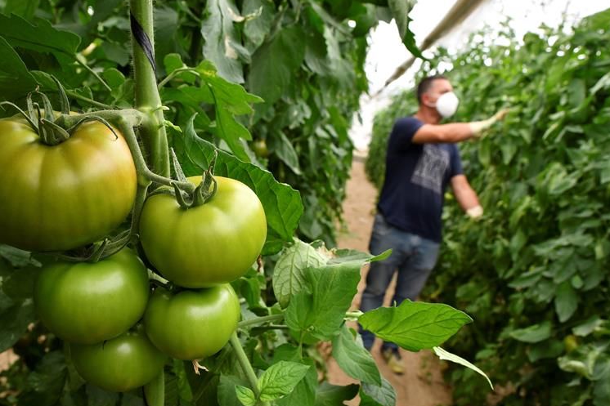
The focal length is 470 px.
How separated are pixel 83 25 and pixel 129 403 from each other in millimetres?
895

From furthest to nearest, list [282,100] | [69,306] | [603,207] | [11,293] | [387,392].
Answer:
[603,207], [282,100], [11,293], [387,392], [69,306]

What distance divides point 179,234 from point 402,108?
24.7 feet

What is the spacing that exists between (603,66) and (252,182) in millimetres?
2317

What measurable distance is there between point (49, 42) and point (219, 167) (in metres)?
0.25

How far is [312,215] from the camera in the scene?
2130mm

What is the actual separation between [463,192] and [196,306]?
308 cm

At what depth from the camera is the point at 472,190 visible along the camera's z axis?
133 inches

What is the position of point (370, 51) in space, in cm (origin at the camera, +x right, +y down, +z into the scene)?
(46, -105, 326)

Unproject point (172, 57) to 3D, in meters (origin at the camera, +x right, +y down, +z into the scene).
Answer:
(-0.21, -0.23, 0.73)

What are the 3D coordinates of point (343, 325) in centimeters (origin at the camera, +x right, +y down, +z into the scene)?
(5, 17, 64)

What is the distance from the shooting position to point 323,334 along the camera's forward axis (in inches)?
21.9

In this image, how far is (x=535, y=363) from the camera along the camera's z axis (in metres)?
2.40

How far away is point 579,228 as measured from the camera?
2118 millimetres

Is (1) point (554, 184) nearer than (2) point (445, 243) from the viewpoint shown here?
Yes

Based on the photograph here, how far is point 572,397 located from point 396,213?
142cm

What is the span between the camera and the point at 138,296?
0.43 meters

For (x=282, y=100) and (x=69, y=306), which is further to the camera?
(x=282, y=100)

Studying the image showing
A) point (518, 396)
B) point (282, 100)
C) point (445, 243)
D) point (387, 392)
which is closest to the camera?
point (387, 392)

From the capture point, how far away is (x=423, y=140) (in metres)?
3.05

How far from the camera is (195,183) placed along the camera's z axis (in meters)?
0.44

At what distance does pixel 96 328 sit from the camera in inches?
15.9

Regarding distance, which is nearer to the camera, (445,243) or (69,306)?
(69,306)
